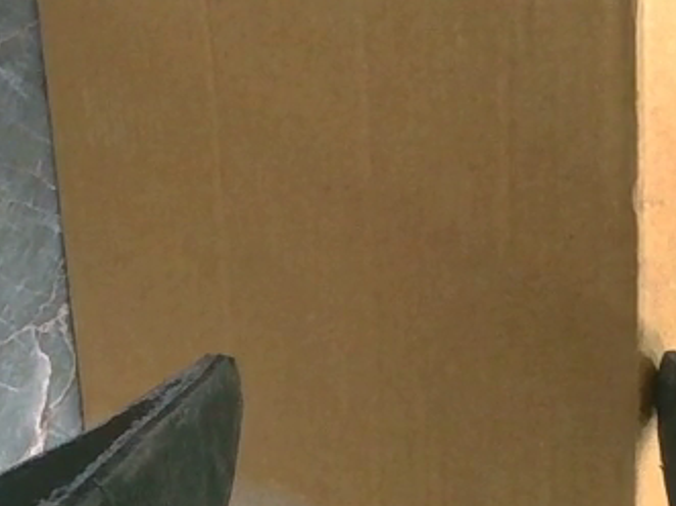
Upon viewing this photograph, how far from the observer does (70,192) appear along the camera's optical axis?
0.265 m

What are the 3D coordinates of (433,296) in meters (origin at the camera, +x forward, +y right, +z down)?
(0.164, 0.018, 0.008)

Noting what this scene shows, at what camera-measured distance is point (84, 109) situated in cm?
25.1

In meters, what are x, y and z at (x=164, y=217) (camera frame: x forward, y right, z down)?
(0.230, -0.043, -0.009)

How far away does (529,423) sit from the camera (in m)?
0.153

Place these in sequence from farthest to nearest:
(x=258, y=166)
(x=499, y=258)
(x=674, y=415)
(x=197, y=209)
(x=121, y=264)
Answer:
(x=121, y=264)
(x=197, y=209)
(x=258, y=166)
(x=499, y=258)
(x=674, y=415)

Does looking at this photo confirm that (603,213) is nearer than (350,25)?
Yes

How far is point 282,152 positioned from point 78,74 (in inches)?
3.46

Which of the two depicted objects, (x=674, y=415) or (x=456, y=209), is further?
(x=456, y=209)

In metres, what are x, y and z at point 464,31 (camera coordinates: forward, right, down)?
(0.150, 0.022, -0.038)

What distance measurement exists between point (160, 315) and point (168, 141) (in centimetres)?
4.7

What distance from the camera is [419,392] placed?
171 millimetres

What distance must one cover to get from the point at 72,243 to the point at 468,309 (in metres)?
0.152

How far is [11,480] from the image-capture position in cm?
9.7

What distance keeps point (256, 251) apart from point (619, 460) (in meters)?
0.095

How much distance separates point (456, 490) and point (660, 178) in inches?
2.83

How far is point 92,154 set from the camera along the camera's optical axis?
0.251 metres

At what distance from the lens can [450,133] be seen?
155 millimetres

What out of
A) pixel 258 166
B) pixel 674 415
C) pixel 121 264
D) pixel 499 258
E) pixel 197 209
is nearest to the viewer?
pixel 674 415

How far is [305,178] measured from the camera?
0.609 feet

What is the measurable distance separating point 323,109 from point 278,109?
14 mm

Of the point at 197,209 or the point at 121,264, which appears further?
the point at 121,264

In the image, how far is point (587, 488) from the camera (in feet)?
0.479
